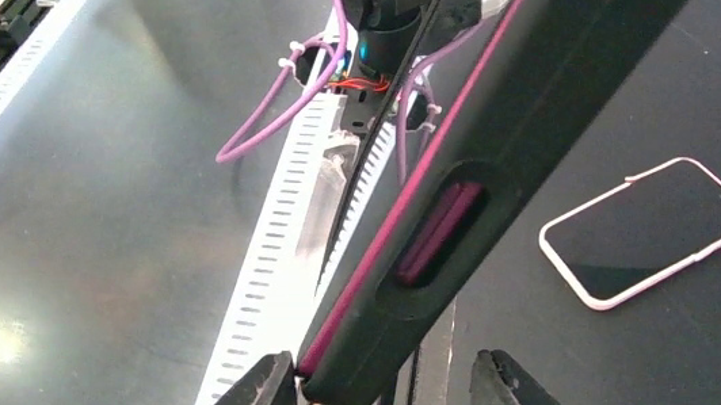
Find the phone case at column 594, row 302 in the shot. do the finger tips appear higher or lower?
lower
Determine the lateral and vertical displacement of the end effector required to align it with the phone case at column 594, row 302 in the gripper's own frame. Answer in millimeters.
152 to the right, 160 down
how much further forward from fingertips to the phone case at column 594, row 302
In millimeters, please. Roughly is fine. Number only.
235
